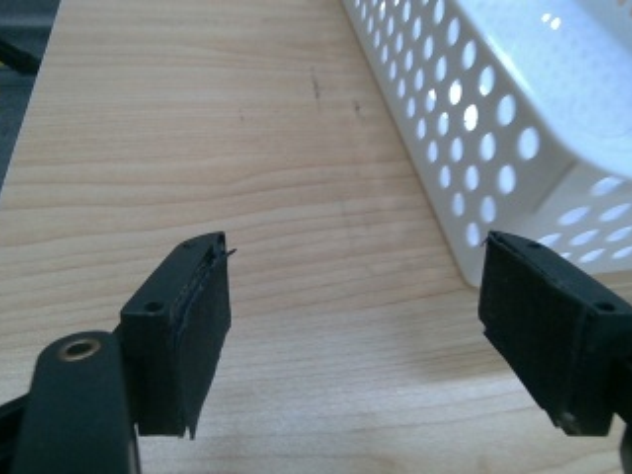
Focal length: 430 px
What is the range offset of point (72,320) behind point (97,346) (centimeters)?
8.7 cm.
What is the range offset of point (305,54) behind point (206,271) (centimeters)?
17.9 cm.
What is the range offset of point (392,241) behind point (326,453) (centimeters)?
5.1 cm.
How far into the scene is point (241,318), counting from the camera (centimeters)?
15.9 cm.
